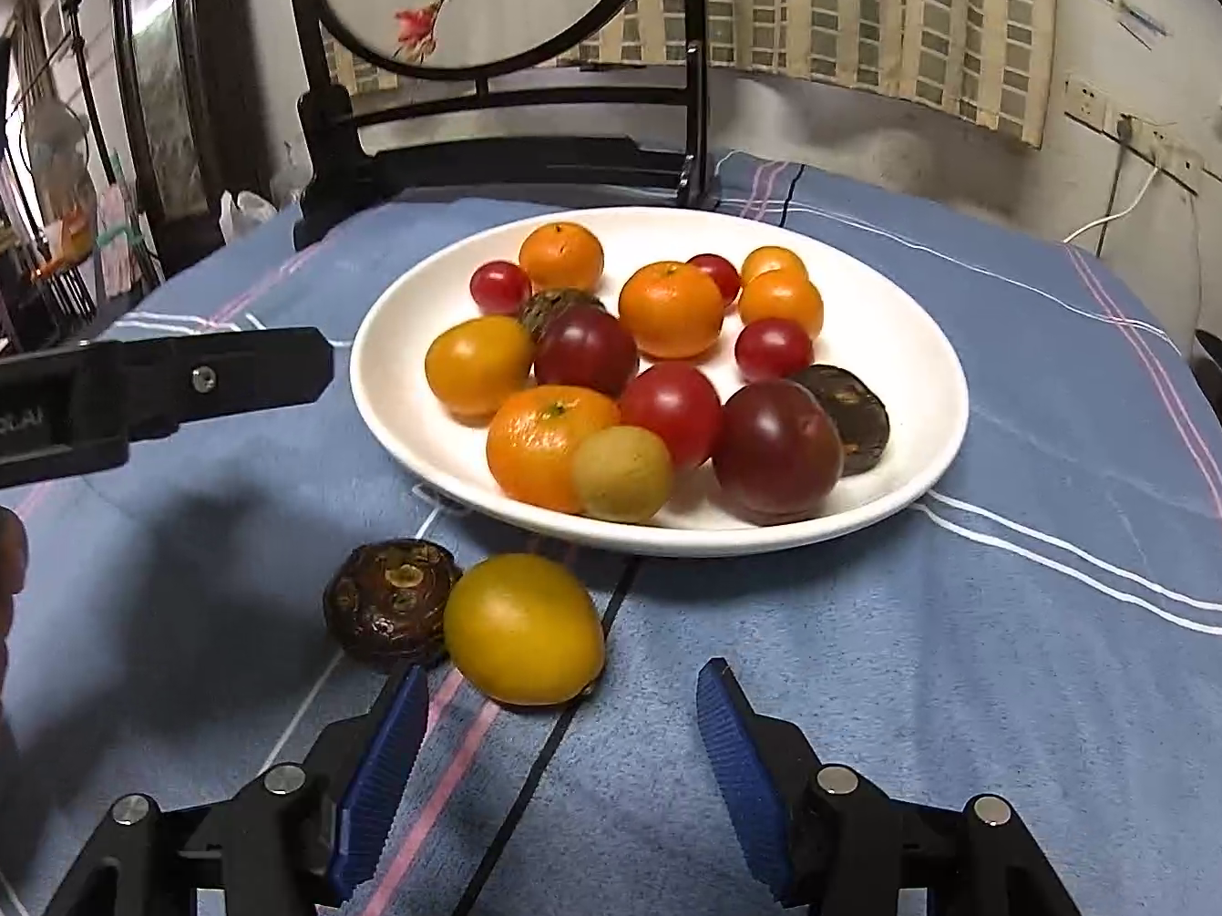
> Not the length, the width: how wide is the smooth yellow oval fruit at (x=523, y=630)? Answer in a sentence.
That'd be about 38 millimetres.
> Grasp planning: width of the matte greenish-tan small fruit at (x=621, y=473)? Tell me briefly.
About 25 millimetres.
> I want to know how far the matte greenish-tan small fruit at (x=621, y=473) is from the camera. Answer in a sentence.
The matte greenish-tan small fruit at (x=621, y=473) sits about 133 millimetres away.
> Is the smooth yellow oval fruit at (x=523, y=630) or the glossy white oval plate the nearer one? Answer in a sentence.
That's the smooth yellow oval fruit.
